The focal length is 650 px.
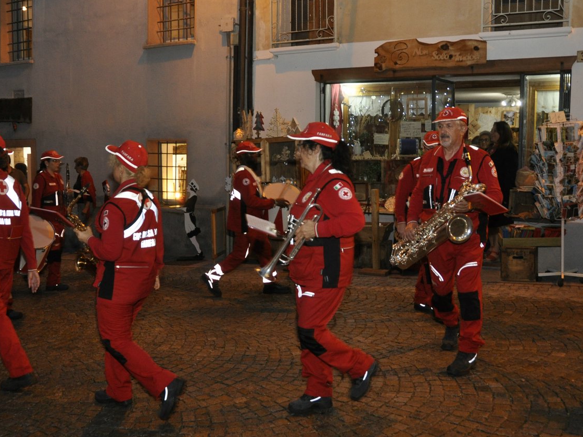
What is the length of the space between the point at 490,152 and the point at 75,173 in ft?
34.4

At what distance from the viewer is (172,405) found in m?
4.71

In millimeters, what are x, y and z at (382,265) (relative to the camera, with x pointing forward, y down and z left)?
(11597, 820, -1590)

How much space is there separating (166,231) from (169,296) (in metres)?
5.18

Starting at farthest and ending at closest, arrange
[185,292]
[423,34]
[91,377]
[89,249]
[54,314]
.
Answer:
1. [423,34]
2. [185,292]
3. [54,314]
4. [91,377]
5. [89,249]

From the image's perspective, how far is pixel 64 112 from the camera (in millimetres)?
16383

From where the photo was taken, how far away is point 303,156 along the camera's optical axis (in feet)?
16.2

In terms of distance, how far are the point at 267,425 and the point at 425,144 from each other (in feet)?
16.9

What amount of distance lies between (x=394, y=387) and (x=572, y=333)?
2736 mm

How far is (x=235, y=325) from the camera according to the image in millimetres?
7780

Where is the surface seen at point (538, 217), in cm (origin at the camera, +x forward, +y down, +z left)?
(1110, -2, -408)

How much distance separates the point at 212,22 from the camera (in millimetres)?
13961

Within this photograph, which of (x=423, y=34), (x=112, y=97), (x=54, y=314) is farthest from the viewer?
(x=112, y=97)

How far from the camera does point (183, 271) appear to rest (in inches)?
470

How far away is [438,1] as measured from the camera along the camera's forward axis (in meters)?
12.2

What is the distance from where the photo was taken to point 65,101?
53.6 feet

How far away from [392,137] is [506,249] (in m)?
3.87

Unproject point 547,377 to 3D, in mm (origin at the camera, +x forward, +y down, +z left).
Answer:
(5897, 1402, -2247)

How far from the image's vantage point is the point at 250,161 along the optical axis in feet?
29.8

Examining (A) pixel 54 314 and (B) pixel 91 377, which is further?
(A) pixel 54 314

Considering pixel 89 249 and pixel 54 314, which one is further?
pixel 54 314

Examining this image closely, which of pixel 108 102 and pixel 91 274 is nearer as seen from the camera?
pixel 91 274

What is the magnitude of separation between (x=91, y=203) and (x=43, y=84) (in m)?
5.99
